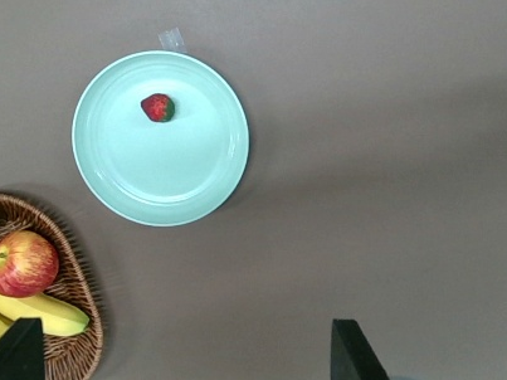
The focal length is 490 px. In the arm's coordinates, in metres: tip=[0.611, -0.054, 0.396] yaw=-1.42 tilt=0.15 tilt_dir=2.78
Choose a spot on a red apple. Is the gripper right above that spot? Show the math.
Red apple: at (22, 263)
Going straight down, the gripper lands at: (237, 124)
Gap right in the picture ≈ -0.234 m
Gap up in the picture ≈ -0.143 m
Picture right, in the arm's axes = (cos(yaw), sin(yaw)) = (cos(-1.42), sin(-1.42)) = (0.150, -0.989)
Picture up, in the arm's axes = (-sin(yaw), cos(yaw)) = (0.989, 0.150)
Move = gap right · picture right + gap up · picture up = -0.234 · (0.150, -0.989) + (-0.143) · (0.989, 0.150) = (-0.177, 0.210) m
Target = tip + move = (0.611, -0.054) + (-0.177, 0.210) = (0.434, 0.156) m
Length of the move = √((-0.177)² + 0.210²) = 0.275 m
Lined up (within 0.02 m)? 0.275 ≥ 0.02, so no
